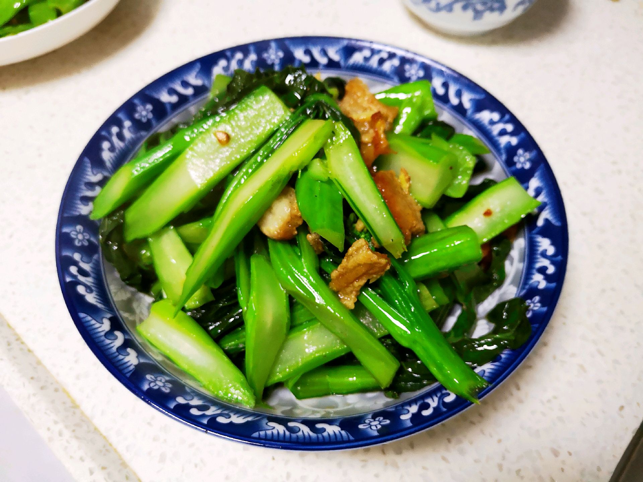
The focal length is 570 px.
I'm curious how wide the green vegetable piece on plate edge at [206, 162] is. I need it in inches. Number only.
0.8

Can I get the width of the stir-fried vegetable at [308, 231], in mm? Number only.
200

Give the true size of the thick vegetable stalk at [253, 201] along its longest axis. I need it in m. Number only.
0.101

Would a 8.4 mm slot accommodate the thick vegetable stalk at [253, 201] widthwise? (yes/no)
No

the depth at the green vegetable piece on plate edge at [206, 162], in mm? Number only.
262

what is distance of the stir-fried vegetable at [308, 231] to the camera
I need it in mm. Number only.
263

